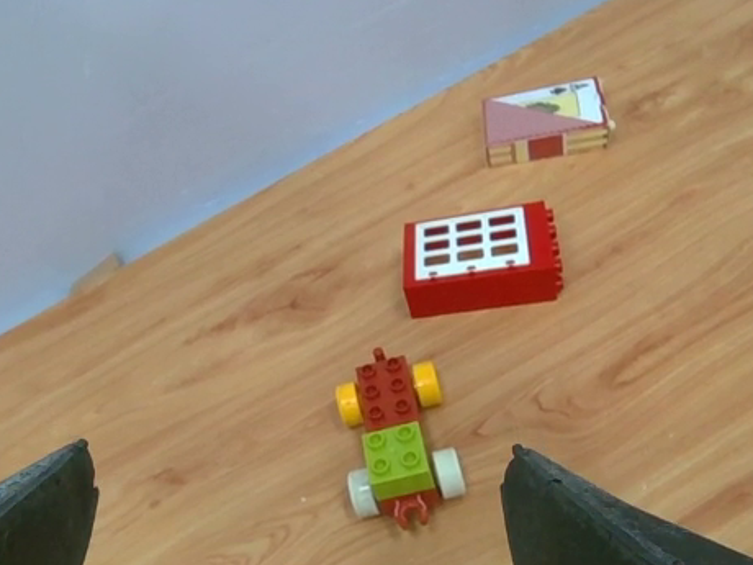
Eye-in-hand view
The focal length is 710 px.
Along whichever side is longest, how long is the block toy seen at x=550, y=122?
90 mm

